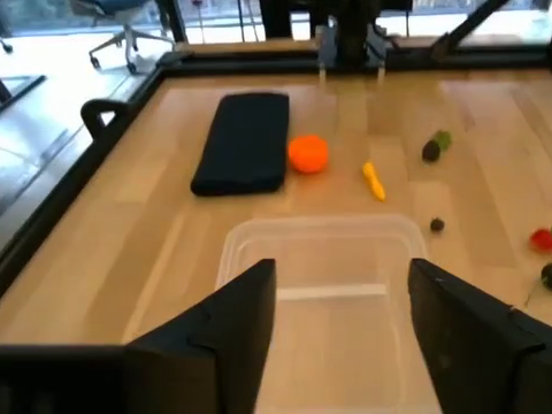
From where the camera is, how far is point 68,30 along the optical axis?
10.470ft

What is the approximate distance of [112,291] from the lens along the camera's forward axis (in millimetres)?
399

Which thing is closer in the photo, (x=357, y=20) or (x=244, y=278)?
(x=244, y=278)

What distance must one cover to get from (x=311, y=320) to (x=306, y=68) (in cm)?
49.8

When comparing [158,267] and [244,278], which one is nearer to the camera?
[244,278]

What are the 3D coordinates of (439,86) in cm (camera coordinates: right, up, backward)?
(27.7, 20.3, -60.6)

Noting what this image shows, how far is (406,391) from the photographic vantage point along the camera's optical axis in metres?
0.28

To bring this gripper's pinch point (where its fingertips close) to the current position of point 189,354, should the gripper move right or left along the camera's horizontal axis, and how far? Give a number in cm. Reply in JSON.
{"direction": "left", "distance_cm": 3.3}

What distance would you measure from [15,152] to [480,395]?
8.681 feet

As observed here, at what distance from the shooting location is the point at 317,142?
473mm

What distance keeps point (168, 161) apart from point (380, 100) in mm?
343

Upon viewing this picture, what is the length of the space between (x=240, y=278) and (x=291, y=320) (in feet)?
0.88

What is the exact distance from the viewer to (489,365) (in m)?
0.06

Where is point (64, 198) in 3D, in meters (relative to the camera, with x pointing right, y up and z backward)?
(-0.268, 0.011, -0.500)

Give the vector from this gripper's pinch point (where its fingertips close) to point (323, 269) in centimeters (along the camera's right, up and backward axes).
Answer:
(2.9, -4.4, -27.0)

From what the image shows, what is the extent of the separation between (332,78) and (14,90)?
290.3 cm

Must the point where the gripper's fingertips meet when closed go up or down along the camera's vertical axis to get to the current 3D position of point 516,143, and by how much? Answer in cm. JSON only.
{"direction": "up", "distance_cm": 10.7}

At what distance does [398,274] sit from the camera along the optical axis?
36.2 centimetres

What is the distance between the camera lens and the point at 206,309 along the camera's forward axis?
2.93 inches

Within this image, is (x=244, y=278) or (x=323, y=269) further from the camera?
(x=323, y=269)

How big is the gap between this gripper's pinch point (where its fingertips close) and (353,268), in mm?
275

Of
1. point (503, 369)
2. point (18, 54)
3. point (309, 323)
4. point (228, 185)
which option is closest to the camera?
point (503, 369)

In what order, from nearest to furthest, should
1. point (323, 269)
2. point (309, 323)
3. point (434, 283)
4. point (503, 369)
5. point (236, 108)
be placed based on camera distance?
point (503, 369) → point (434, 283) → point (309, 323) → point (323, 269) → point (236, 108)

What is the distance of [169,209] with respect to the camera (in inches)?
18.67

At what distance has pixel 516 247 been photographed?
36.2cm

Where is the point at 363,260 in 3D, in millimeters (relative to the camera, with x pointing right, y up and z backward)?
(91, -55, -378)

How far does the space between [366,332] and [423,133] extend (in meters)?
0.32
